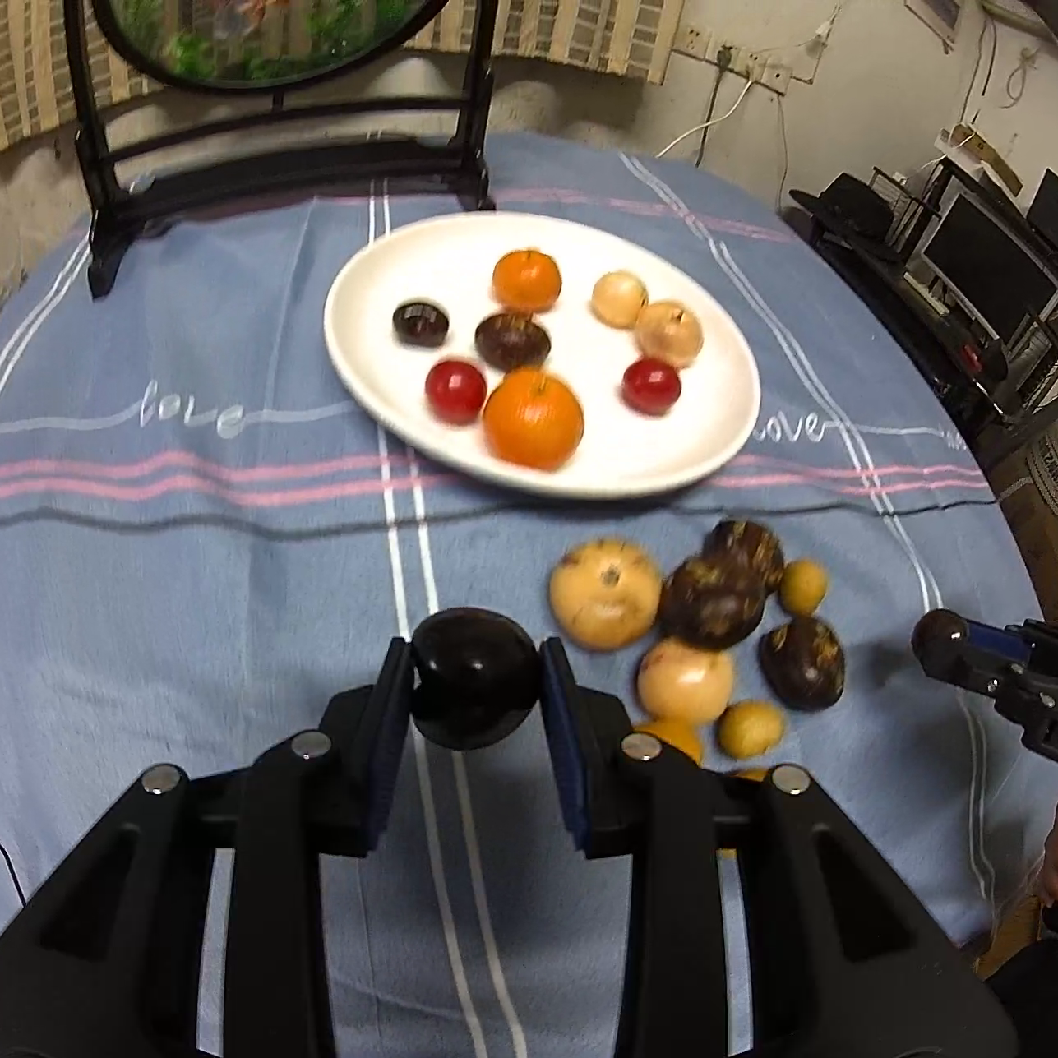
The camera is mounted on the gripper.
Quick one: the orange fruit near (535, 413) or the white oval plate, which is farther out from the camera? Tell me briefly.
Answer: The white oval plate.
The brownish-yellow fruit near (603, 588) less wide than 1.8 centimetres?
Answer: no
